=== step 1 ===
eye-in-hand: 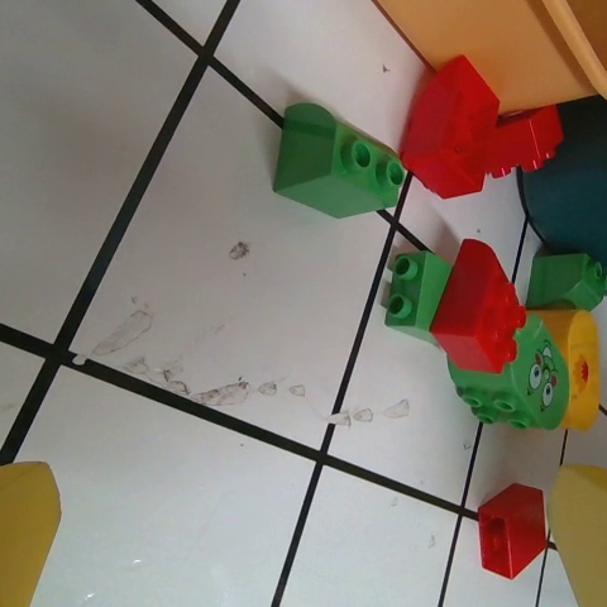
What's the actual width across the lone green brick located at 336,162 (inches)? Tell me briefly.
1.7 inches or so.

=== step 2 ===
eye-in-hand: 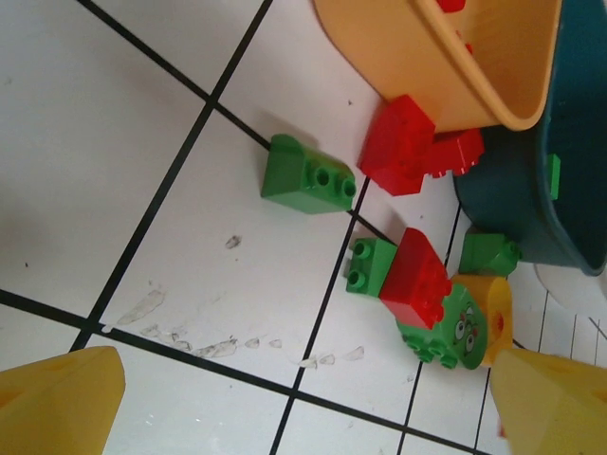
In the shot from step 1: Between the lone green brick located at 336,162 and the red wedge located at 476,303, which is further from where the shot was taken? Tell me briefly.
The red wedge, by depth.

